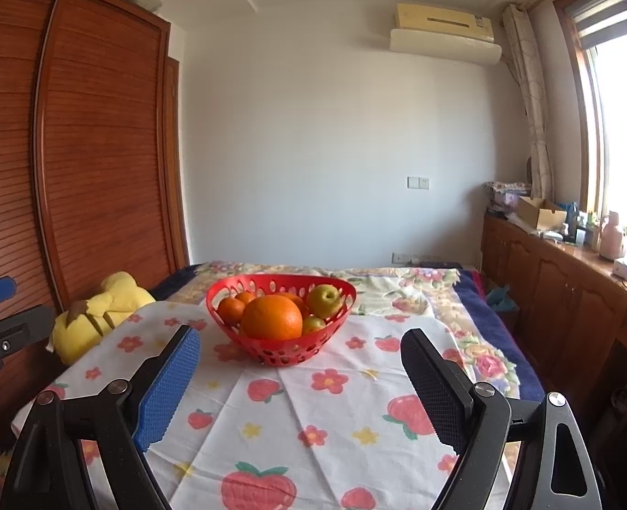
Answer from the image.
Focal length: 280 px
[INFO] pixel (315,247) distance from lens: 2.30 metres
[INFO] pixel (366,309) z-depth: 1.14 metres
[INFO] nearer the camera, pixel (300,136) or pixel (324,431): Pixel (324,431)
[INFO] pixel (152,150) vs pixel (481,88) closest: Pixel (152,150)
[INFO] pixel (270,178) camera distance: 2.17 metres
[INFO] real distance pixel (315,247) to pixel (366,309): 1.21 metres
